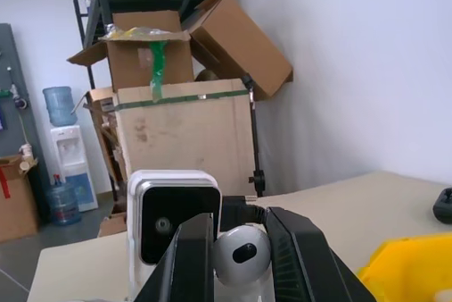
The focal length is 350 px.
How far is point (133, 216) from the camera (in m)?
0.171
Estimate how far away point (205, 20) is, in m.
0.984
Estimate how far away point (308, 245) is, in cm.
7.5
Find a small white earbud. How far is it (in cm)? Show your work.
Position in the image: (242, 251)
Opposite edges: (235, 228), (248, 282)
Apparent size = sqrt((248 - 235)^2 + (282 - 228)^2) = 56 px
Actual size: about 1.5 cm
Distance from the camera = focal length * actual size / apparent size = 350 * 1.5 / 56 = 9.4 cm
